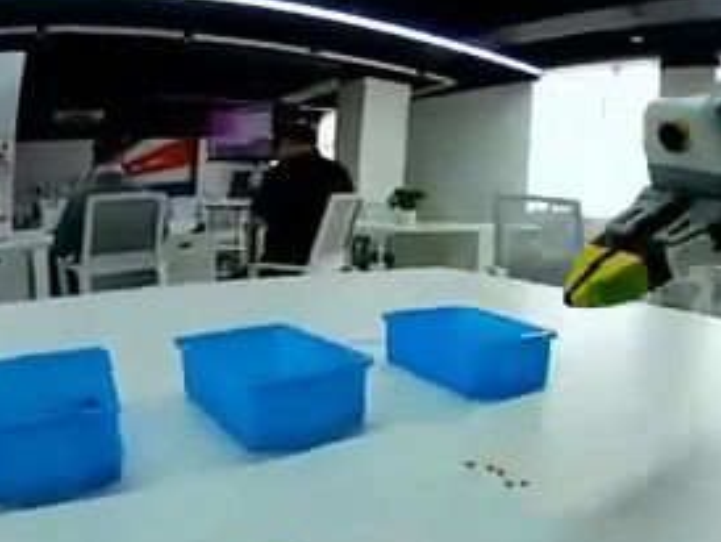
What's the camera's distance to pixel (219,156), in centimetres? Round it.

Approximately 462 centimetres.

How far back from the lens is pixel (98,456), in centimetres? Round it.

About 32 centimetres from the camera.

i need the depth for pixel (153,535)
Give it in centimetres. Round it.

Around 26 centimetres.

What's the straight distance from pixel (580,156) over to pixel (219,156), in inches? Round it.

Estimated: 120 inches.

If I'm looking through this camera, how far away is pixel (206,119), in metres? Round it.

Its depth is about 4.68 metres.

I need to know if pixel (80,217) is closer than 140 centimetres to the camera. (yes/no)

no

